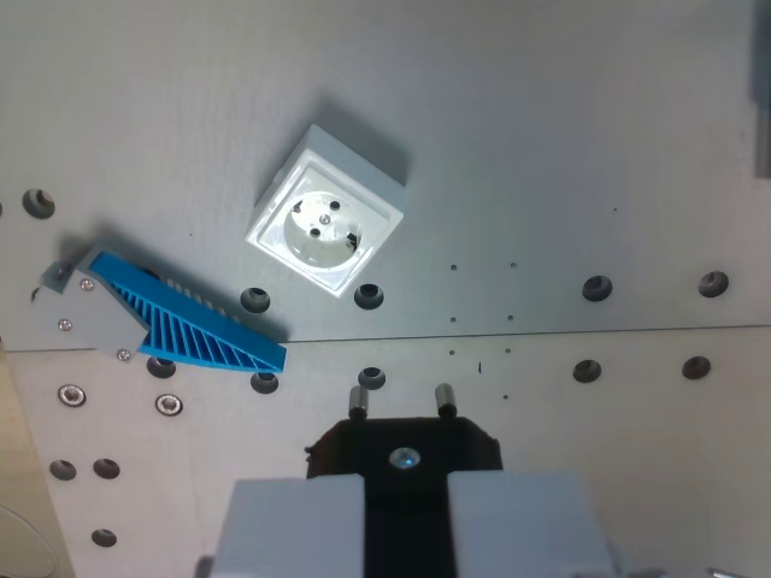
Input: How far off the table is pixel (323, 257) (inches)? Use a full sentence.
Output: Relative to the table, the height of pixel (323, 257) is 1.7 in.
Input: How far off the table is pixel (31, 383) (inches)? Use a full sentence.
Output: Relative to the table, the height of pixel (31, 383) is 0.0 in.
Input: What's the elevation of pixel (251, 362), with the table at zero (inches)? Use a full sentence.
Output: Pixel (251, 362) is 1.1 in above the table.
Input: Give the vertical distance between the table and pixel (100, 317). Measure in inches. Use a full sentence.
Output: Relative to the table, the height of pixel (100, 317) is 1.5 in.
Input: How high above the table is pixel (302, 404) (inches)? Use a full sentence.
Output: Measured up from the table, pixel (302, 404) is at 0.0 in.
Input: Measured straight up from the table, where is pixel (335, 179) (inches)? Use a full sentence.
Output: Measured up from the table, pixel (335, 179) is at 1.9 in.
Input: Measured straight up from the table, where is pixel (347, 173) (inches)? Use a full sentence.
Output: Measured up from the table, pixel (347, 173) is at 1.6 in.
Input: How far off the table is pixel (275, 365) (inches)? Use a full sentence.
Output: Measured up from the table, pixel (275, 365) is at 1.2 in.
